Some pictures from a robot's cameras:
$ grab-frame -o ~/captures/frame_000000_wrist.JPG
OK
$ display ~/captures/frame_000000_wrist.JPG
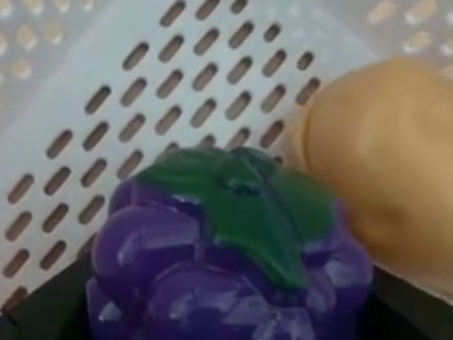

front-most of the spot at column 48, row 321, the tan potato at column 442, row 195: the spot at column 48, row 321
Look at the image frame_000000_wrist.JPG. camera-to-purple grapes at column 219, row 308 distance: 0.068 m
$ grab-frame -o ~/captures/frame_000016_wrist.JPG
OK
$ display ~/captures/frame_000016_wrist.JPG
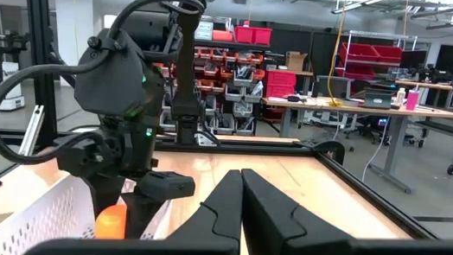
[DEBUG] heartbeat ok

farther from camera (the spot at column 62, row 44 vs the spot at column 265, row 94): the spot at column 62, row 44
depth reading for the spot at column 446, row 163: 3.515 m
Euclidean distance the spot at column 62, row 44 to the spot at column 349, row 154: 4.658 m
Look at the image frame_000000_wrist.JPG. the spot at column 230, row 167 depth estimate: 0.082 m
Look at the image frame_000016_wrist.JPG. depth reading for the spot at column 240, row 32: 2.196 m
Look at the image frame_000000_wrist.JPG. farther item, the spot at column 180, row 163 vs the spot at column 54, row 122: the spot at column 54, row 122
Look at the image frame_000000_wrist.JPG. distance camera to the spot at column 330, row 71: 0.139 m
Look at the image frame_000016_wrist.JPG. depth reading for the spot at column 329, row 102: 2.435 m
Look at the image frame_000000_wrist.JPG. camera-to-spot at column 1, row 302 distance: 0.121 m
